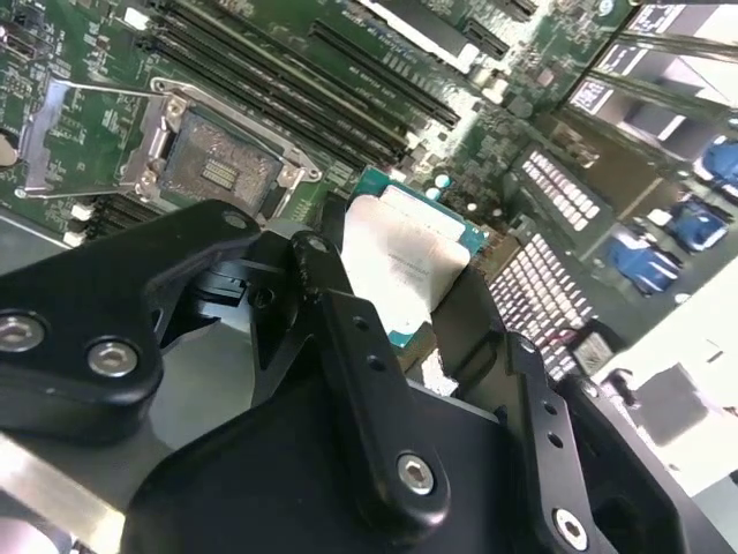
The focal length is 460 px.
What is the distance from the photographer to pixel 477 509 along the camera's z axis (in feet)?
0.23

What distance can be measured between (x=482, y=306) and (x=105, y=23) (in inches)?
9.38

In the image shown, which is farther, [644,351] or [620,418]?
[644,351]

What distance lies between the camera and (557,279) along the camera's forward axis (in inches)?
8.50

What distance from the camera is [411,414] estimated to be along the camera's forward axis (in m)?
0.07

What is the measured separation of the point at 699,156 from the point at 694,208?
1.8 cm

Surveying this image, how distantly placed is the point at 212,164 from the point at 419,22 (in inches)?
5.91

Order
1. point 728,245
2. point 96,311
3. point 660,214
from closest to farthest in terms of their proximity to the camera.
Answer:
point 96,311
point 728,245
point 660,214

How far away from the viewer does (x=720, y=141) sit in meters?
0.15

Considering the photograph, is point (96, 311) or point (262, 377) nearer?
point (96, 311)

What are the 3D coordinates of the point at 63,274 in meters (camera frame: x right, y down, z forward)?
(-0.046, 0.000, 0.069)

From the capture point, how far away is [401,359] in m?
0.32

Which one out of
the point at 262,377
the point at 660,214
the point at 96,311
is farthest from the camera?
the point at 660,214

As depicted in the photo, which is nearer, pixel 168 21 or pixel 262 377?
pixel 262 377

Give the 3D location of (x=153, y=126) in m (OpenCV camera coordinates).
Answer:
(-0.117, -0.081, 0.248)

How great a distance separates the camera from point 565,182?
20.8 centimetres

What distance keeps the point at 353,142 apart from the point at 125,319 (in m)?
0.21

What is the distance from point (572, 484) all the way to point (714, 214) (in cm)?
12.9

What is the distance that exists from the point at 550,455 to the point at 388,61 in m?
0.22

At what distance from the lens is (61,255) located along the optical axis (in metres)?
0.07

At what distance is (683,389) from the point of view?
21.2 centimetres

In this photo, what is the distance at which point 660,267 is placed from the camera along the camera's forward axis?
161 mm

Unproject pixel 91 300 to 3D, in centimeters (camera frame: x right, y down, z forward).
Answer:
(-4.1, 0.4, 6.7)
